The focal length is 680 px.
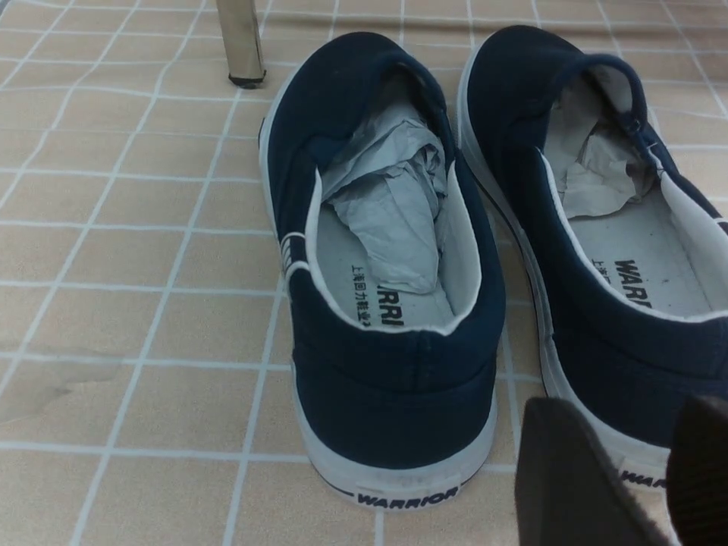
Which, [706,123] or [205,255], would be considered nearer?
[205,255]

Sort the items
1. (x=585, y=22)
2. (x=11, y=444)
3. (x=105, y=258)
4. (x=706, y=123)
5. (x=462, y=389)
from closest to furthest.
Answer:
(x=462, y=389) → (x=11, y=444) → (x=105, y=258) → (x=706, y=123) → (x=585, y=22)

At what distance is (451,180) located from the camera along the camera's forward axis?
0.25 metres

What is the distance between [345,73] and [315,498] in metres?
0.16

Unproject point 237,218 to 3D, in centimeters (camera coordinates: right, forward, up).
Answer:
(-6.2, 33.6, 2.7)

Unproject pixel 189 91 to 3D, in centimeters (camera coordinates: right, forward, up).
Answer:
(-10.9, 43.0, 11.4)

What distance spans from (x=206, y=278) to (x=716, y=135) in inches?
11.27

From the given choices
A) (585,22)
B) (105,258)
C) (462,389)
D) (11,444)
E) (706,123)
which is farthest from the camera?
(585,22)

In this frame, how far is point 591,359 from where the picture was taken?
220mm

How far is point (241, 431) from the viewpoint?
0.805 feet

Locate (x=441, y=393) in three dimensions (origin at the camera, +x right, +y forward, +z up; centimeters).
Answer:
(2.2, 19.6, -3.5)

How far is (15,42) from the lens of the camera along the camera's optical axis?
483 millimetres

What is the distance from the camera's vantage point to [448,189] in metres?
0.25

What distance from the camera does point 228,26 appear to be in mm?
404

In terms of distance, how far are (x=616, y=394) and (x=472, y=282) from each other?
57 mm

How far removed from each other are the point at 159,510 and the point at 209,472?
0.02 m

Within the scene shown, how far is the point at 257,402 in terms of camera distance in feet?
0.84

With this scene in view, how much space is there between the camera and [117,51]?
472mm

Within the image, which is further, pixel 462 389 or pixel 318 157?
pixel 318 157

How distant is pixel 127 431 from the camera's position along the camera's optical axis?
9.70 inches

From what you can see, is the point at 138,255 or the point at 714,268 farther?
the point at 138,255

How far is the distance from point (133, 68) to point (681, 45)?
36.4cm

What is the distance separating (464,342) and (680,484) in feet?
0.28
